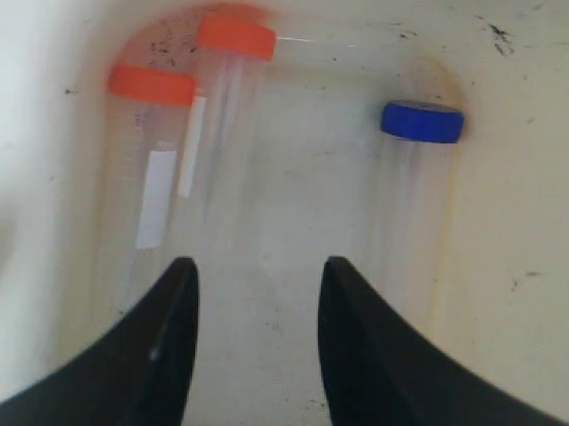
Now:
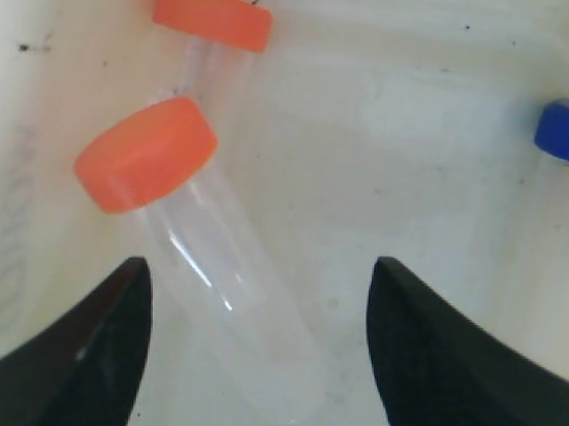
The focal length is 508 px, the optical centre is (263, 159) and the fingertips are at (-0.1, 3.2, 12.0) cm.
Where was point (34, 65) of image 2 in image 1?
[70, 103]
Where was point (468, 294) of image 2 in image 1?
[347, 237]
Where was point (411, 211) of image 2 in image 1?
[310, 185]
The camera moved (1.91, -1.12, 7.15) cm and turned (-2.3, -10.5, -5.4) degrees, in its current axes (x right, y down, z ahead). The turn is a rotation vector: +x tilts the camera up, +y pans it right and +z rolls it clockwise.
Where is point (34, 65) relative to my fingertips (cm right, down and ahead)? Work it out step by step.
Match in image 1: (70, 103)
Lens distortion: small
Corrected for the turn = (70, 103) rotated by (2.3, 10.5, 5.4) degrees = (176, 73)
Disparity in x = 176 − 34 = 142 px
Pixels from centre = 176 − 263 = -87 px
Depth = (focal length × move right − pixels from centre × move ahead) / disparity = (508 × 1.91 − (-87) × 7.15) / 142 = (970.28 − (-622.05)) / 142 = 1592.33 / 142 = 11.2 cm
Right of the camera = (x − centre x) × depth / focal length = (34 − 263) × 11.2 / 508 = -5.0 cm
Down from the camera = (y − centre y) × depth / focal length = (65 − 159) × 11.2 / 508 = -2.1 cm
From the fingertips = (right, down, depth) − fingertips = (-5.0, -2.1, 11.2) − (-0.1, 3.2, 12.0) = (-4.9, -5.3, -0.8) cm
Would closing now pinch that exact spot? no
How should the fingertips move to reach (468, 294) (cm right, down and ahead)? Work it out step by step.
Match in image 1: (347, 237)
Lens distortion: small
Corrected for the turn = (347, 237) rotated by (2.3, 10.5, 5.4) degrees = (439, 232)
Disparity in y = 232 − 294 = -62 px
Pixels from centre = 232 − 159 = 73 px
Depth = (focal length × move down − pixels from centre × move ahead) / disparity = (508 × (-1.12) − 73 × 7.15) / (-62) = (-568.96 − 521.95) / (-62) = -1090.91 / (-62) = 17.6 cm
Right of the camera = (x − centre x) × depth / focal length = (468 − 263) × 17.6 / 508 = 7.1 cm
Down from the camera = (y − centre y) × depth / focal length = (294 − 159) × 17.6 / 508 = 4.7 cm
From the fingertips = (right, down, depth) − fingertips = (7.1, 4.7, 17.6) − (-0.1, 3.2, 12.0) = (7.2, 1.5, 5.6) cm
Would closing now pinch that exact spot? no
